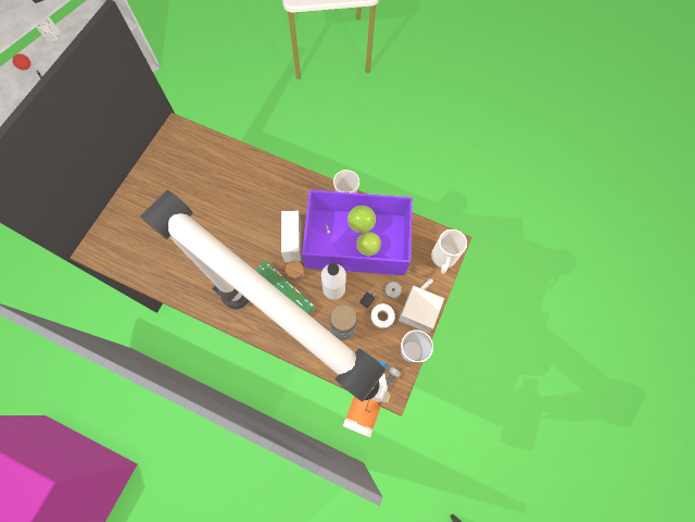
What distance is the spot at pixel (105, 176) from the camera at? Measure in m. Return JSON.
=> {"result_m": 1.37}
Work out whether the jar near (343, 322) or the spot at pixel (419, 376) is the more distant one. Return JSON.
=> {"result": "spot at pixel (419, 376)"}
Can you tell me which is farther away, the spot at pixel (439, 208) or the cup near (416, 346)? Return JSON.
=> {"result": "spot at pixel (439, 208)"}
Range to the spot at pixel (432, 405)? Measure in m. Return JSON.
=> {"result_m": 1.93}
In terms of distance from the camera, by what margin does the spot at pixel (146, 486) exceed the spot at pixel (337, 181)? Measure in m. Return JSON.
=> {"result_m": 0.42}
